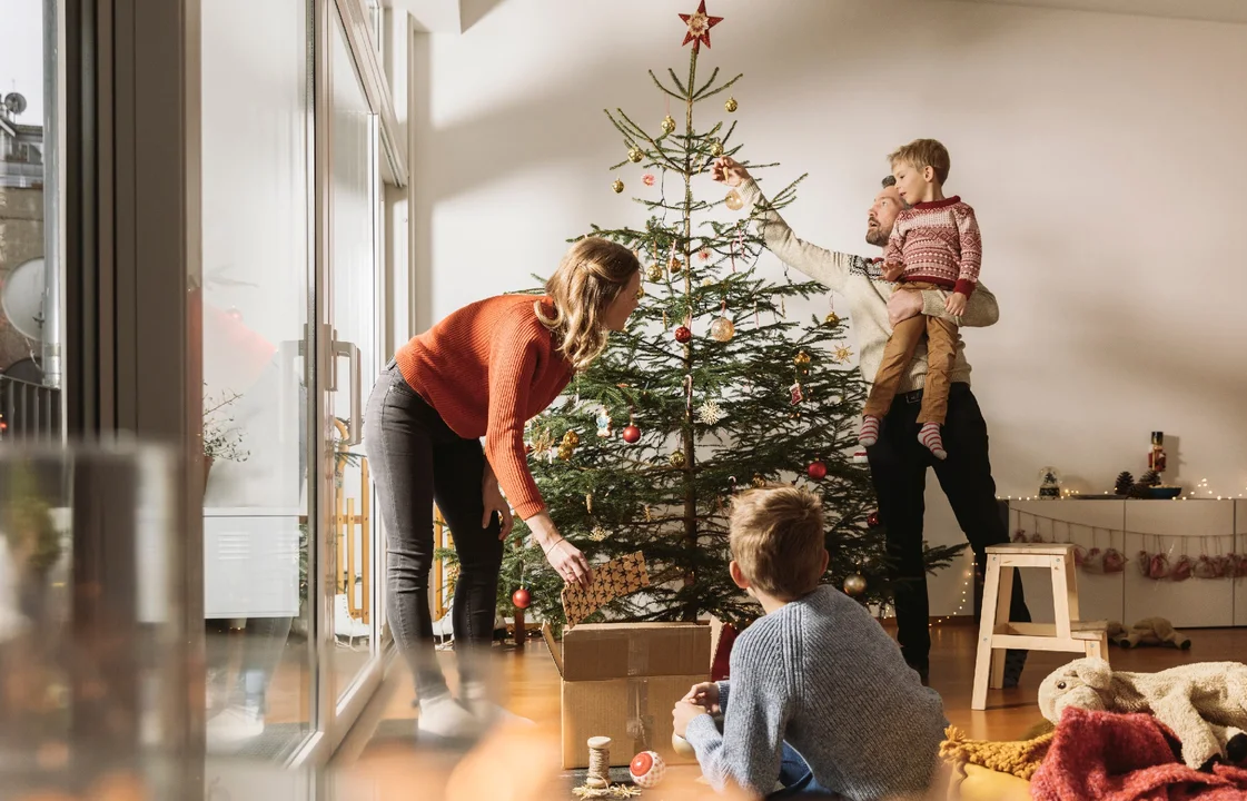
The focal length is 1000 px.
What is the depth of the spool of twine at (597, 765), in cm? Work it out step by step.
Opposite edges: (599, 735), (597, 788)
True size: about 10.4 cm
Size in pixels = sqrt((599 - 597)^2 + (788 - 735)^2) = 53 px
Depth = focal length * true size / size in pixels = 1000 * 10.4 / 53 = 196.2 cm
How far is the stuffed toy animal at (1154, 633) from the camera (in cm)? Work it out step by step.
Opposite edges: (1107, 637), (1190, 640)
True size: about 30.3 cm
Size in pixels = sqrt((1190 - 1107)^2 + (640 - 637)^2) = 83 px
Depth = focal length * true size / size in pixels = 1000 * 30.3 / 83 = 365.1 cm
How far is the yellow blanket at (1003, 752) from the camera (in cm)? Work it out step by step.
Opposite edges: (939, 749), (1045, 755)
True size: about 19.9 cm
Size in pixels = sqrt((1045 - 939)^2 + (755 - 749)^2) = 106 px
Depth = focal length * true size / size in pixels = 1000 * 19.9 / 106 = 187.7 cm
